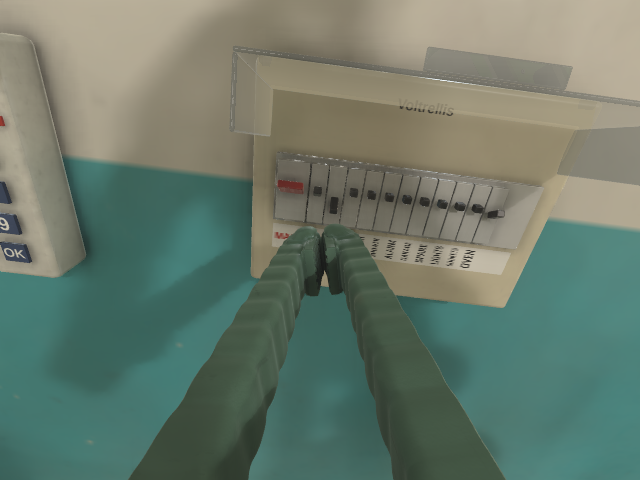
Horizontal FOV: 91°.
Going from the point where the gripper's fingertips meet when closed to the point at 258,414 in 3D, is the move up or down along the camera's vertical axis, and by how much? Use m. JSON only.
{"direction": "down", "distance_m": 0.045}

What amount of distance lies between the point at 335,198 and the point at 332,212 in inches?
0.63

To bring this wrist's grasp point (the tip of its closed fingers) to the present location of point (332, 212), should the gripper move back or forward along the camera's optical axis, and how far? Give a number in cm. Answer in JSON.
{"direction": "forward", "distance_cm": 8.1}

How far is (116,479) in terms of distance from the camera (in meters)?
0.753

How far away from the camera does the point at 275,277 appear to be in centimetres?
16.5

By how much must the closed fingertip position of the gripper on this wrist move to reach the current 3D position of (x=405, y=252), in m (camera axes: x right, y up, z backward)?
(0.096, -0.004, -0.128)

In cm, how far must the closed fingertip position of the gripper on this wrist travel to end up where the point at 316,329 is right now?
31.4

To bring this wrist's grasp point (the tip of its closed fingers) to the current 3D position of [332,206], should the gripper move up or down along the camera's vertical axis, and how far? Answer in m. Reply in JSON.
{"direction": "up", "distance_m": 0.043}

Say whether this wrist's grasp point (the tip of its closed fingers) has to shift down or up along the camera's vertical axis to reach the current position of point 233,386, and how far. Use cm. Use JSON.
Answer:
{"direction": "down", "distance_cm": 3.2}

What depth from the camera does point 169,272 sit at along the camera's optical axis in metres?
0.477

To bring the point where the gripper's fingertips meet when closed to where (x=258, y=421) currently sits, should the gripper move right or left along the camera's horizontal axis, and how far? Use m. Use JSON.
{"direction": "left", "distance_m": 0.021}

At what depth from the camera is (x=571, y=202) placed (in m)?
0.404

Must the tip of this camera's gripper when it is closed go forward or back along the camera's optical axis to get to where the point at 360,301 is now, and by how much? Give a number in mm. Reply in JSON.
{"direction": "back", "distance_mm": 102}

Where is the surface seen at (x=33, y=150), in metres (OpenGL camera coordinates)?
(-0.324, 0.101, -0.357)

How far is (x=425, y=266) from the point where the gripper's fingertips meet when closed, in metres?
0.183

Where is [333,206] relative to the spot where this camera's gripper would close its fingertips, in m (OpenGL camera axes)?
(0.011, 0.043, -0.080)

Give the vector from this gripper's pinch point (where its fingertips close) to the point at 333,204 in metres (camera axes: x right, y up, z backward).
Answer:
(0.011, 0.046, -0.081)

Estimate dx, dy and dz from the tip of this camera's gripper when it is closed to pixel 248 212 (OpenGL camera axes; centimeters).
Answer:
(-9.9, 4.7, -19.4)
